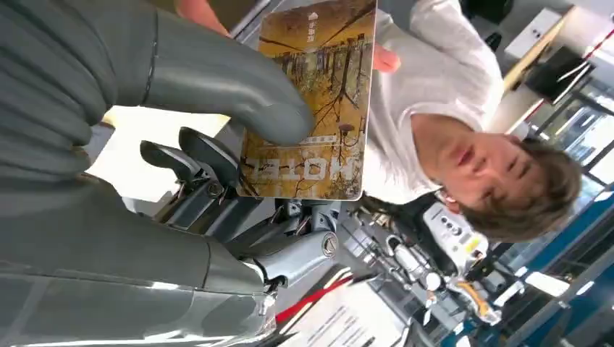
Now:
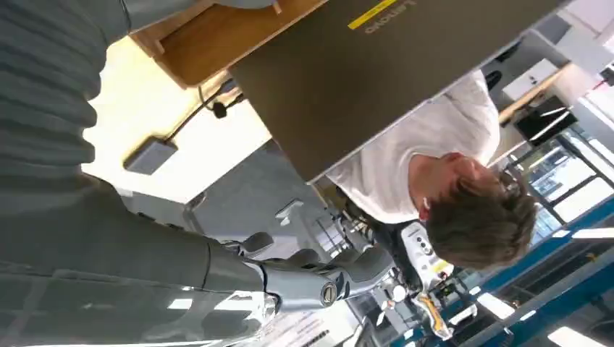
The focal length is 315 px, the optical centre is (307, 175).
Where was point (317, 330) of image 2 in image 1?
[362, 338]
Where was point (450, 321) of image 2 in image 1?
[495, 303]
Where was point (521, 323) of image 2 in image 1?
[580, 299]
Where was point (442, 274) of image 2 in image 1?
[477, 253]
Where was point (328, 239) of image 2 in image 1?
[357, 244]
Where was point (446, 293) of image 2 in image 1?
[485, 274]
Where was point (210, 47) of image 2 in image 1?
out of view
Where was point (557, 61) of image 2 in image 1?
[558, 6]
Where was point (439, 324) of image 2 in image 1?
[484, 308]
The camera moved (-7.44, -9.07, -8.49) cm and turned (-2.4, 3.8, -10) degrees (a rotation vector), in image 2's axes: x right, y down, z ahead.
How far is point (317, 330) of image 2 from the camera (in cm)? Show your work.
In image 1: (362, 338)
Lens distortion: small
Corrected for the turn = (362, 338) rotated by (2.4, -3.8, 10) degrees = (313, 326)
Parallax in x = 313 - 317 = -4 px, too small to triangulate
Depth by eye ≈ 529.3 cm
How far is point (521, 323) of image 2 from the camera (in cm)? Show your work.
In image 1: (580, 299)
Lens distortion: small
Corrected for the turn = (580, 299) rotated by (2.4, -3.8, 10) degrees = (519, 319)
Parallax in y = 319 - 323 = -4 px, too small to triangulate
Depth by eye ≈ 306.0 cm
